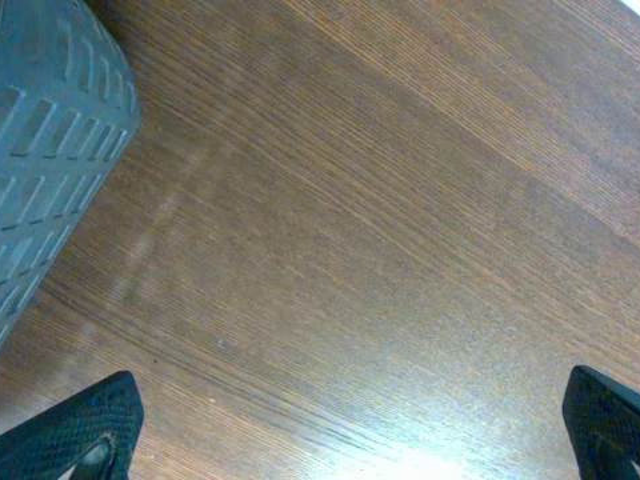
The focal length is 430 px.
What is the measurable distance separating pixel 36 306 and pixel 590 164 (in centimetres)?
43.8

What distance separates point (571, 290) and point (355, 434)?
0.700 ft

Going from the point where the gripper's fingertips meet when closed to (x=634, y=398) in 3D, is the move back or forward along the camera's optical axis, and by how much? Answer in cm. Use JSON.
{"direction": "back", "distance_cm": 2.1}

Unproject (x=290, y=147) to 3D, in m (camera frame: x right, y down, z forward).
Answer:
(-0.022, -0.069, 0.324)

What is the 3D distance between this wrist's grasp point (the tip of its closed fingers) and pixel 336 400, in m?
0.266

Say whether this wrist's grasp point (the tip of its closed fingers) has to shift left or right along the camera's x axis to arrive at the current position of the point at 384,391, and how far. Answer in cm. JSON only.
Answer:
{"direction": "right", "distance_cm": 4.5}

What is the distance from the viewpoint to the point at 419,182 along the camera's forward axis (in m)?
0.329

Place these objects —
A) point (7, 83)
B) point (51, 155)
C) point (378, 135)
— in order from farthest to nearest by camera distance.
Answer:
1. point (378, 135)
2. point (51, 155)
3. point (7, 83)

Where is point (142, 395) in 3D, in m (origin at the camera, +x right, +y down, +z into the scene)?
(-0.134, 0.118, 0.339)

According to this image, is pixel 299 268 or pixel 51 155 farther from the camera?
pixel 299 268

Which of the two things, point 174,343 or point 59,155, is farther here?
point 174,343

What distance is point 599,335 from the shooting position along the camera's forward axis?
1.135 ft

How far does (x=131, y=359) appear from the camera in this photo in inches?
13.22

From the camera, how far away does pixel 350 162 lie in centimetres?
32.6

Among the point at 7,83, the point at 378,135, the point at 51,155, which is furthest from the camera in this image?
the point at 378,135

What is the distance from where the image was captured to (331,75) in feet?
1.050

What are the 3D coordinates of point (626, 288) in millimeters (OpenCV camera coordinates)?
(258, 41, 343)

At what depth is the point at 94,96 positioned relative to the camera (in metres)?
0.208

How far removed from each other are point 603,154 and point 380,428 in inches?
11.32

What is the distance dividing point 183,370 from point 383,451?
17.2 centimetres

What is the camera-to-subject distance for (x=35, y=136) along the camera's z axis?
0.180m

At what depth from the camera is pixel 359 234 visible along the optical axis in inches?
13.06

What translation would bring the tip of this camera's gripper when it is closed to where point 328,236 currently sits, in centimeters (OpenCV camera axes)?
(0.0, -3.7, 23.6)

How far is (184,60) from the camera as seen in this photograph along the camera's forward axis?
316 mm

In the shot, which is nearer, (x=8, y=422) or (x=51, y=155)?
(x=51, y=155)

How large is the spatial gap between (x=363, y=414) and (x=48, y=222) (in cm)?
25.6

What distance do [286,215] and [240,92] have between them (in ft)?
0.310
